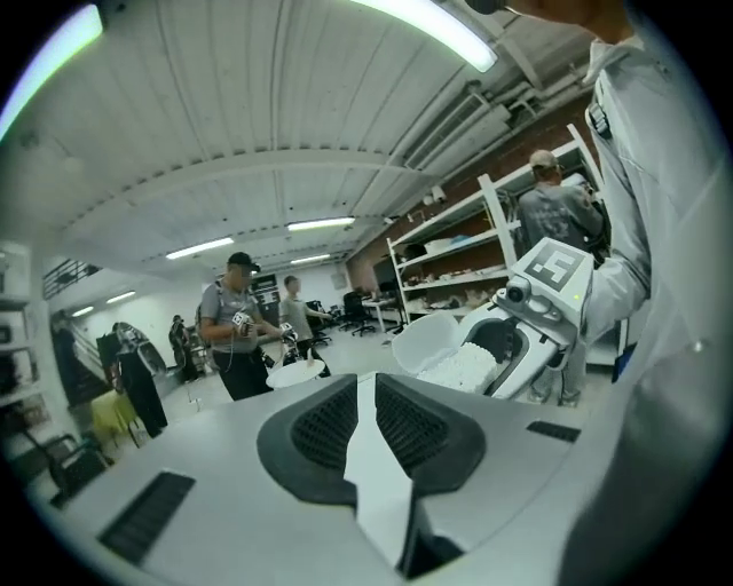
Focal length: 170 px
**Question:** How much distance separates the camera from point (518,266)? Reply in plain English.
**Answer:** The depth is 0.17 metres.

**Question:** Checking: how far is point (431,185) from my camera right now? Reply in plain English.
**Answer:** The depth is 2.97 metres.

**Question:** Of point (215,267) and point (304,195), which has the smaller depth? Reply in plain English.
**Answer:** Point (304,195) is closer.

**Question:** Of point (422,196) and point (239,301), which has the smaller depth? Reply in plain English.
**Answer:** Point (239,301).

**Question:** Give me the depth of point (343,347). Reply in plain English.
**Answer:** 4.17 metres, roughly.

